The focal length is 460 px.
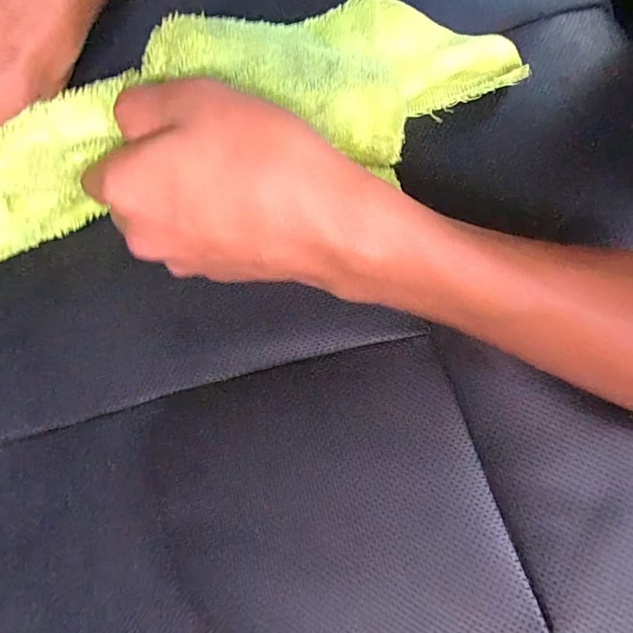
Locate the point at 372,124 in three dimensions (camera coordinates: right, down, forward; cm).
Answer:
(2.8, -9.5, 21.8)

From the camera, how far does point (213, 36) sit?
20.1 cm

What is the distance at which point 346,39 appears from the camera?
0.249 meters

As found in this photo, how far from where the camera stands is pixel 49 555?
0.266 meters

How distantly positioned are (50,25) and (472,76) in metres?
0.236

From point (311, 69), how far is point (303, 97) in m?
0.023

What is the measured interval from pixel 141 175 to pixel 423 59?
7.00 inches

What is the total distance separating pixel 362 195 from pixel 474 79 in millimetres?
144

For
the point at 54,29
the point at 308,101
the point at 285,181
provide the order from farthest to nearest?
the point at 54,29
the point at 308,101
the point at 285,181

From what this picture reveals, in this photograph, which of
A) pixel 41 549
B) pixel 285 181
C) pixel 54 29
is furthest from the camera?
pixel 41 549

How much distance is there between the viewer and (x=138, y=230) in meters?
0.184

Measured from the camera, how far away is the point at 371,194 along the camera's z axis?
16.7cm

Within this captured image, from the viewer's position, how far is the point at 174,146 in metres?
0.165

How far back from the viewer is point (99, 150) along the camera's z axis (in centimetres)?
20.9

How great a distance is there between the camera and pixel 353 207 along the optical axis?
167 millimetres

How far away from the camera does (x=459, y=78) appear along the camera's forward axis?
0.253 metres

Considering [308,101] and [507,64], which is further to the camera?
[507,64]

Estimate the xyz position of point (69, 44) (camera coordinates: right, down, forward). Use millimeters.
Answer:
(-139, -154, 243)

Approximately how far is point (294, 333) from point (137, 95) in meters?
0.140

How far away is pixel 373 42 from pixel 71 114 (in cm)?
16.7

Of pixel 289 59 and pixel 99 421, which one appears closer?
pixel 289 59

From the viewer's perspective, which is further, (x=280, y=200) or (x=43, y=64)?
(x=43, y=64)

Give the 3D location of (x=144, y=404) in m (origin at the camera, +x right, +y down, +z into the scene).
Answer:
(-0.097, 0.048, 0.269)
